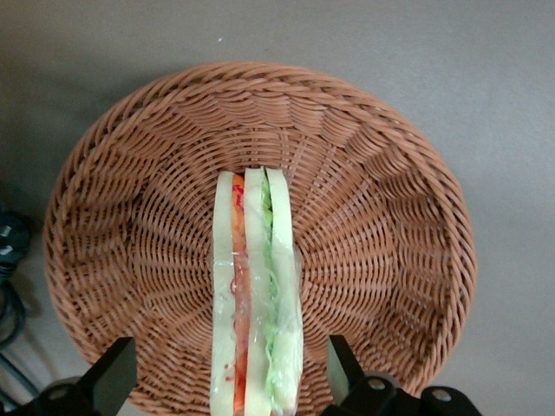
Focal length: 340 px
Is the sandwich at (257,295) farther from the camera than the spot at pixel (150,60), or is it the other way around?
The farther one is the spot at pixel (150,60).
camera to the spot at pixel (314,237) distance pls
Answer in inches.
The depth is 10.0 in.
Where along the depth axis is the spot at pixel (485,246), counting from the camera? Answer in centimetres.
The spot at pixel (485,246) sits about 26.5 cm away.
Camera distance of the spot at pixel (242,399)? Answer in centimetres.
Its depth is about 17.9 cm.
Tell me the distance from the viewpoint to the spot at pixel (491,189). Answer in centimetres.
Somewhere near 25.2 cm.
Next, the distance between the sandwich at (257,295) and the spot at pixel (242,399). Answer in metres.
Around 0.055 m, point to point.
